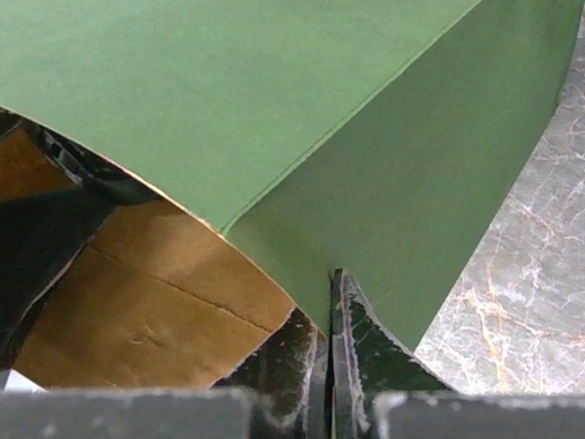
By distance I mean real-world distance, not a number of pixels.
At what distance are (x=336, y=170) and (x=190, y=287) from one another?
0.396ft

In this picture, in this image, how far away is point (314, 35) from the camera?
142mm

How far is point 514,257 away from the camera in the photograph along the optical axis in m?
0.328

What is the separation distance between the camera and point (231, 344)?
20.8cm

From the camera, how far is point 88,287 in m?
0.228

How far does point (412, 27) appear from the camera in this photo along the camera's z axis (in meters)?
0.146

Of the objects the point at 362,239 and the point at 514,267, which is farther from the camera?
the point at 514,267

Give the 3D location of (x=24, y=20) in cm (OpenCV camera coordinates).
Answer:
(-6.6, -4.9, 14.9)

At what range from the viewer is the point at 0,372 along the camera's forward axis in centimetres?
20.7

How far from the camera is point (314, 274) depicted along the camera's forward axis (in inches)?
4.75

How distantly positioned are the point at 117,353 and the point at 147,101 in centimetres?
12.0

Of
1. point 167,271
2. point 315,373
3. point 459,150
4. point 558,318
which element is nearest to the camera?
point 315,373

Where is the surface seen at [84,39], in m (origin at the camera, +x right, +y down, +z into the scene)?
(-0.049, -0.042, 0.140)

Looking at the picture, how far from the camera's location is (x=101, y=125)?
11.3 cm

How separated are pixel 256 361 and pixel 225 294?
0.427 feet

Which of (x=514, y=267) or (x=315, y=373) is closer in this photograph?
(x=315, y=373)

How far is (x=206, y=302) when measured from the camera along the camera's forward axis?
8.61 inches

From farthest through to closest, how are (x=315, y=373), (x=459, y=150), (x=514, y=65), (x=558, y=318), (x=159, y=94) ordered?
(x=558, y=318) > (x=514, y=65) > (x=459, y=150) > (x=159, y=94) > (x=315, y=373)

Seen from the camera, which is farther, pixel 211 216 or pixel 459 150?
pixel 459 150

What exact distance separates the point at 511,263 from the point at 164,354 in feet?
0.690

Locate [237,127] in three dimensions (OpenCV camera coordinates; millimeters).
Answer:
(-10, -18, 114)

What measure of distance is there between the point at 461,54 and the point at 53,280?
0.166 meters

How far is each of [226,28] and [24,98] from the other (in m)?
0.049
